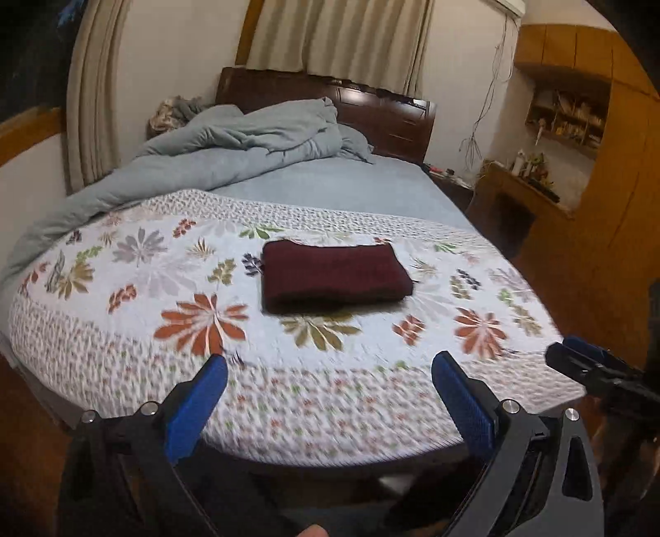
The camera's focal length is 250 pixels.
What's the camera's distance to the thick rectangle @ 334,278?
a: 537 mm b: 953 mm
a
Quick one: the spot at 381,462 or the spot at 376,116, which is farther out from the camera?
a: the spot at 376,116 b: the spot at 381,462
a
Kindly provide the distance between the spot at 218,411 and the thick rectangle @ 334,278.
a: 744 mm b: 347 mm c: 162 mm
b
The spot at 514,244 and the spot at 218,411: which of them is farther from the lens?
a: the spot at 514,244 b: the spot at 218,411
a
